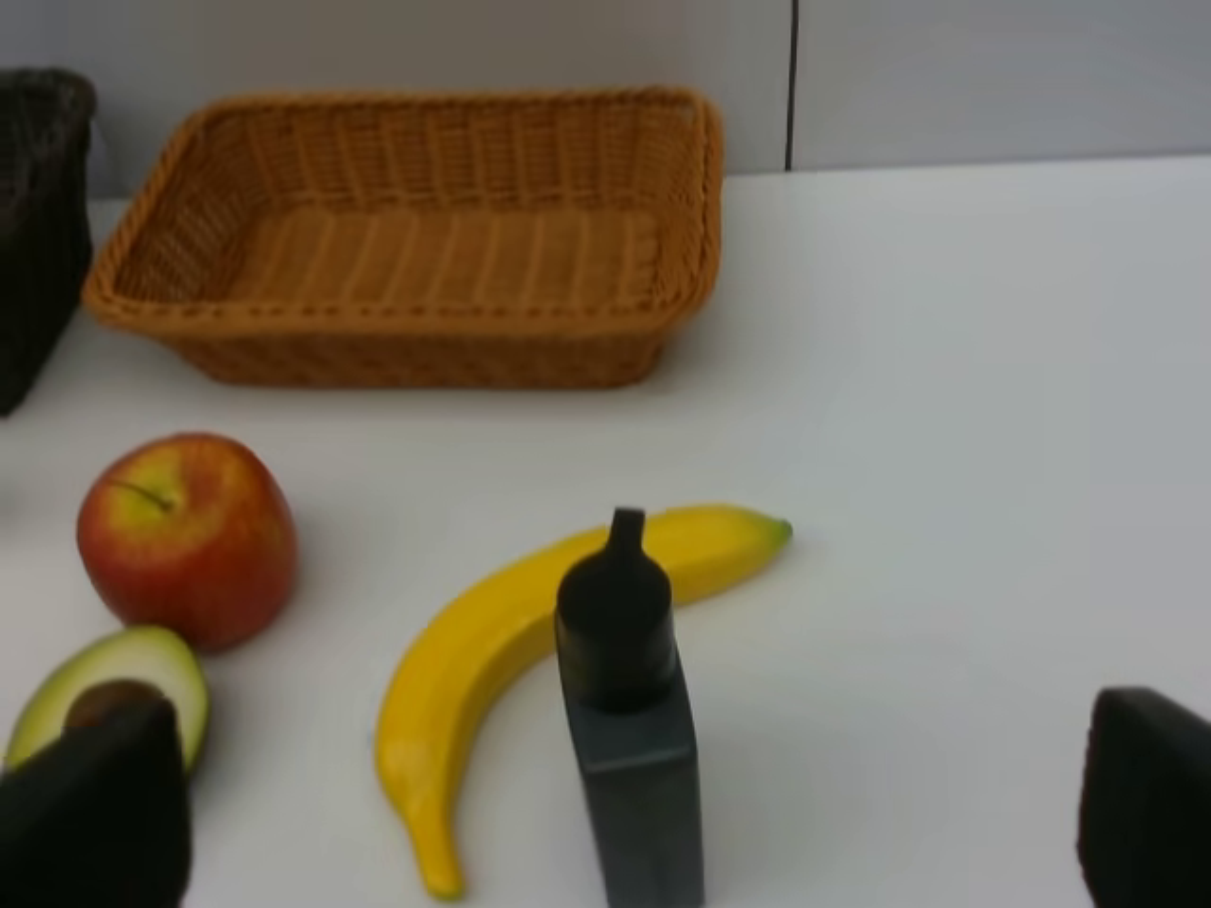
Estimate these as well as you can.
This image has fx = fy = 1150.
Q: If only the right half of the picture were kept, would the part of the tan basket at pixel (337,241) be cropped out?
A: yes
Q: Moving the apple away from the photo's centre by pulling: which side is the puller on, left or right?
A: left
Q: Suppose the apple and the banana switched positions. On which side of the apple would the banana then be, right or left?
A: left
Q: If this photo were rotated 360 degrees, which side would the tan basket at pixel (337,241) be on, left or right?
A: left
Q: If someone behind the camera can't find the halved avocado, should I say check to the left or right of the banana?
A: left
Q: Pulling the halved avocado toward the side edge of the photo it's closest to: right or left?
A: left
